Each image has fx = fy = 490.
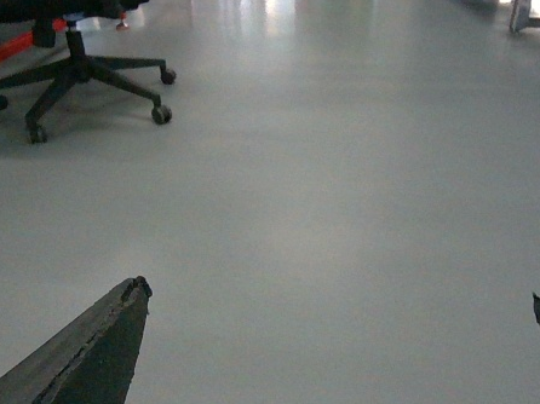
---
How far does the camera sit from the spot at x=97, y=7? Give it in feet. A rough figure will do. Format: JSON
{"estimate_ft": 5}

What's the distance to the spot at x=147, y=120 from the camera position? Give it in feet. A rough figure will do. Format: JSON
{"estimate_ft": 5}

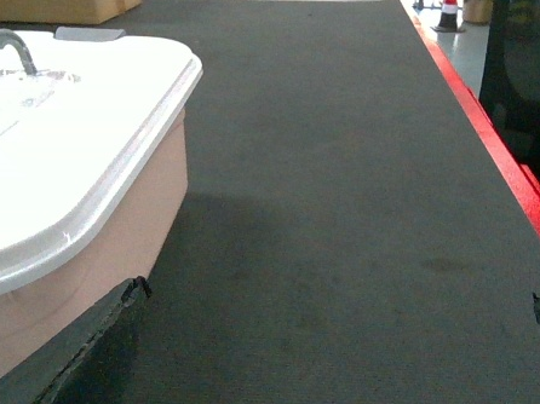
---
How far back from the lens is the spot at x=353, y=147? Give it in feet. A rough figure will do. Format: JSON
{"estimate_ft": 2}

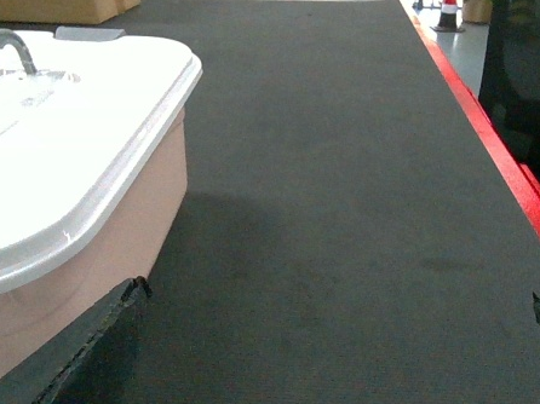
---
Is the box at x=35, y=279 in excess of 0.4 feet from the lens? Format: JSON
{"estimate": true}

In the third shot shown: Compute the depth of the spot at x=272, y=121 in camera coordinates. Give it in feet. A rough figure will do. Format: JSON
{"estimate_ft": 2}

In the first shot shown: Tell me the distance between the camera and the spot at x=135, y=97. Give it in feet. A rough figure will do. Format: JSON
{"estimate_ft": 6}

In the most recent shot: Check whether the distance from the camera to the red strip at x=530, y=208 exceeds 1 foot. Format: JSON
{"estimate": true}

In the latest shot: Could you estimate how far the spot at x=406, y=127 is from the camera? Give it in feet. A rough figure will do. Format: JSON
{"estimate_ft": 2}

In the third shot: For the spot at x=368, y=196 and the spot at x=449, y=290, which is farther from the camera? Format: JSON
{"estimate": "spot at x=368, y=196"}

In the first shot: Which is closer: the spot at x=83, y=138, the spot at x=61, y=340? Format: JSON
{"estimate": "spot at x=61, y=340"}

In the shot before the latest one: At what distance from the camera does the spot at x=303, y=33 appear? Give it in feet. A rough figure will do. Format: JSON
{"estimate_ft": 4}

